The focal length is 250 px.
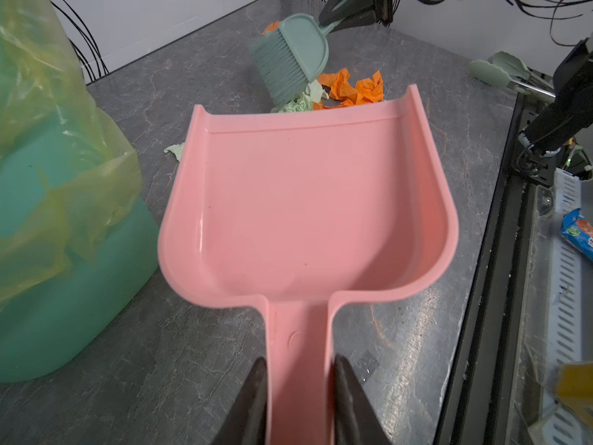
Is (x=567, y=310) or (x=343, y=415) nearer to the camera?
(x=343, y=415)

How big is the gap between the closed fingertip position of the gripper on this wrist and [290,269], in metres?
0.049

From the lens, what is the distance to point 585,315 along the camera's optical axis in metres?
0.308

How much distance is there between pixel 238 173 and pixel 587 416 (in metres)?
0.399

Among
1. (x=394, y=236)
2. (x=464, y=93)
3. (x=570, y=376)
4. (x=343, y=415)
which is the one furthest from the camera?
(x=464, y=93)

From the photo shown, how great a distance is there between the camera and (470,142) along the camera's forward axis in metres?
0.467

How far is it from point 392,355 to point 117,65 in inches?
27.76

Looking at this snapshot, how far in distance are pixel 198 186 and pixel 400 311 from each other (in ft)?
0.872

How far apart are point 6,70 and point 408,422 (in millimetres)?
369

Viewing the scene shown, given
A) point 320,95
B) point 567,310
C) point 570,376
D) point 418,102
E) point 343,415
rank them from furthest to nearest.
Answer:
point 320,95
point 567,310
point 570,376
point 418,102
point 343,415

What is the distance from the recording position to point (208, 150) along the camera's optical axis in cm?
16.4

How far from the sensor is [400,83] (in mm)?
551

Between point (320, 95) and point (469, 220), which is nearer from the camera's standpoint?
point (469, 220)

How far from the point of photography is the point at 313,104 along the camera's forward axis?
460 millimetres

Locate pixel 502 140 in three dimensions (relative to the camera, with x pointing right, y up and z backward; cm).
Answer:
(40.0, 14.8, -47.6)

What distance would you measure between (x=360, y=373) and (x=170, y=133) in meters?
0.432

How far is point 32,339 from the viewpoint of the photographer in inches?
7.58

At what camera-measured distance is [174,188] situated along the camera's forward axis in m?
0.133

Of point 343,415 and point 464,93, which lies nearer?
point 343,415

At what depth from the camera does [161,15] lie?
560 mm

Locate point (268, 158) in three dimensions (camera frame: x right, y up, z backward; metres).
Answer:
(-0.018, 0.038, -0.160)

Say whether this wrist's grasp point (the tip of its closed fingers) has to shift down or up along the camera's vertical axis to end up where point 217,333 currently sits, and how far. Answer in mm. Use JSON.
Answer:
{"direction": "down", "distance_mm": 61}

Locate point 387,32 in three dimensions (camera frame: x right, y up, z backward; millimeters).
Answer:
(247, 477, -671)

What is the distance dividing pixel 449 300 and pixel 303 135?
27.9 cm

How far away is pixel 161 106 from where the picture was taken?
45.4 cm

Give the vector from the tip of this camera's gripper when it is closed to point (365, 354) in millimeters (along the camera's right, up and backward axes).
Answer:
(75, -85, -178)

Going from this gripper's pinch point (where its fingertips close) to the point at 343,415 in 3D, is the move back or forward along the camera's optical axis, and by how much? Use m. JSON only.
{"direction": "back", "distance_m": 0.028}
